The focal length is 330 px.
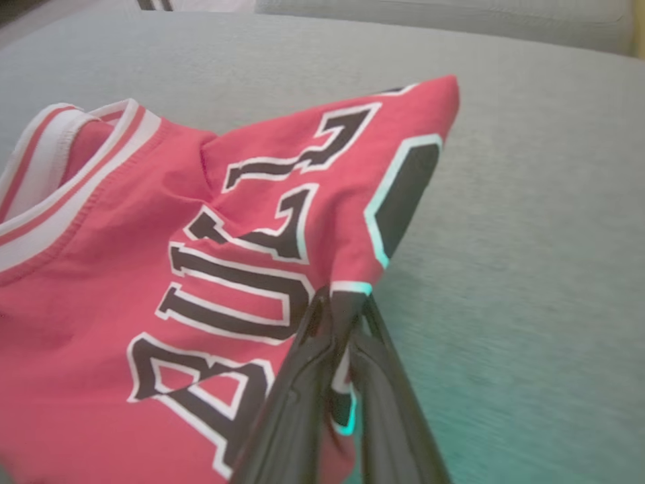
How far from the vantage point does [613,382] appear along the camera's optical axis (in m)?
0.115

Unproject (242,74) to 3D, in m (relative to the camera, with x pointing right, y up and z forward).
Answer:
(-0.066, 0.139, 0.289)

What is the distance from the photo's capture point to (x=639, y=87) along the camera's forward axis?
0.223 metres

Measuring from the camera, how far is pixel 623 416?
10.9 cm

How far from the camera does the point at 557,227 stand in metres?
0.156

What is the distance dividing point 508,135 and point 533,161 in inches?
1.00

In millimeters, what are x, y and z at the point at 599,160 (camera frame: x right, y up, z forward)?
(155, 46, 178)

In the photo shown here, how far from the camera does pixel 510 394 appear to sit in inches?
4.71

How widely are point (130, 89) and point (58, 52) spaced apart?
0.196 meters

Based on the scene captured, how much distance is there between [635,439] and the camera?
0.342 ft

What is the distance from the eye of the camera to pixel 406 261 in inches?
6.17

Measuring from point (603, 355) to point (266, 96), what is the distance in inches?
10.19

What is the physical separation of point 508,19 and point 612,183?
362 mm

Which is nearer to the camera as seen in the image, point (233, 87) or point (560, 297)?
point (560, 297)

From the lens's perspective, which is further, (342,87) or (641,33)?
(641,33)

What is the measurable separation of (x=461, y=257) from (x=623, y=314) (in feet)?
0.229

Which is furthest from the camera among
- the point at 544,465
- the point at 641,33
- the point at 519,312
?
the point at 641,33

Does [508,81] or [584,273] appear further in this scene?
[508,81]

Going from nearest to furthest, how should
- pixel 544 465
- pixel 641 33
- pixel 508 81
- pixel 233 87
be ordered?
1. pixel 544 465
2. pixel 508 81
3. pixel 233 87
4. pixel 641 33

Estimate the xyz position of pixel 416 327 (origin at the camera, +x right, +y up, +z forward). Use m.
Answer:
(0.041, -0.037, 0.139)

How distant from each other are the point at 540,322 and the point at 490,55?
0.234 metres

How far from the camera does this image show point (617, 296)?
133 mm

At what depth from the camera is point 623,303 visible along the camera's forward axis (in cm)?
13.1
